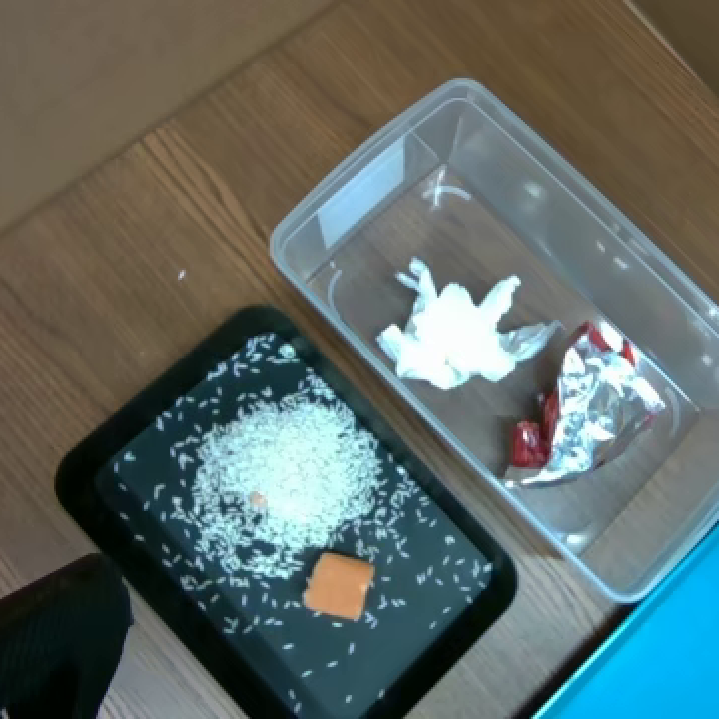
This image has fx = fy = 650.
- Need the left-right offset of the foil wrapper @ x=604, y=402 wrt the fingertips. Roughly is fine. Spell it out.
- Right: twelve centimetres.
- Approach-axis distance from fingertips to the foil wrapper @ x=604, y=402, please. Roughly is fine. Spell it out.
- Thirty-two centimetres.
- Compute the up-down displacement of the black tray @ x=374, y=660 from the gripper's pointing axis in the gripper's own frame. Roughly is fine. Spell it out.
- Down: thirty-one centimetres.
- Distance of the black tray @ x=374, y=660 from the lens? Roughly is fine. Spell it out.
- Forty-four centimetres.
- From the wrist camera, does the black tray @ x=374, y=660 show up left or right of the gripper?
- Left.
